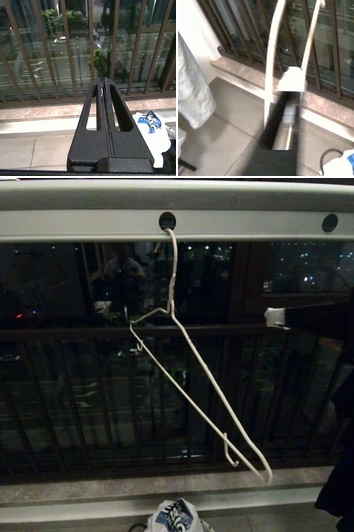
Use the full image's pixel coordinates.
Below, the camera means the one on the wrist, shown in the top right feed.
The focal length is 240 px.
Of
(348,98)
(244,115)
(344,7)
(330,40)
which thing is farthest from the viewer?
(244,115)

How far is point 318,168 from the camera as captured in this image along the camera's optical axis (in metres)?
1.421

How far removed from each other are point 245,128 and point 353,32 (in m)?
1.103

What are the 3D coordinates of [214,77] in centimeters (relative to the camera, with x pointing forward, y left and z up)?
(194.7, 37.3, 7.9)

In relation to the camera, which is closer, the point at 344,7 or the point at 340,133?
the point at 344,7

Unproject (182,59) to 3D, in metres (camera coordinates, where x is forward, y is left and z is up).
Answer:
(1.112, 0.340, 0.121)

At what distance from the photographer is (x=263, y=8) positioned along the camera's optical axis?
1136mm

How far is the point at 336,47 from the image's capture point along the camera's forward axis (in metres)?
1.001

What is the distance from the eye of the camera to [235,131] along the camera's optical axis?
1772 mm

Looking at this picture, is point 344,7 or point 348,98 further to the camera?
point 348,98

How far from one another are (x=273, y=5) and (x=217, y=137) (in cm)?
106.1

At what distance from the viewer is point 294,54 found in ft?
4.128

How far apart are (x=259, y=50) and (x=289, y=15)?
17.70 inches

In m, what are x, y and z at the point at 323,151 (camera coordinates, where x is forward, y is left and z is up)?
(1.475, -0.354, -0.391)

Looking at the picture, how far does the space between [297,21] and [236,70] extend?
768mm

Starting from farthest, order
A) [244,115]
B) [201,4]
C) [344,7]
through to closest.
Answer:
[244,115]
[201,4]
[344,7]

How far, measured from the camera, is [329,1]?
33.02 inches

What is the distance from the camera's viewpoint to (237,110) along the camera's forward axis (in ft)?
6.135

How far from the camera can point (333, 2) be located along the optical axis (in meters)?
0.831

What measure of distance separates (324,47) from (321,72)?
210 mm

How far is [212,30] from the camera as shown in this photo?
1.722 meters

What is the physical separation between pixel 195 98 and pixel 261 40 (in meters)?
0.461
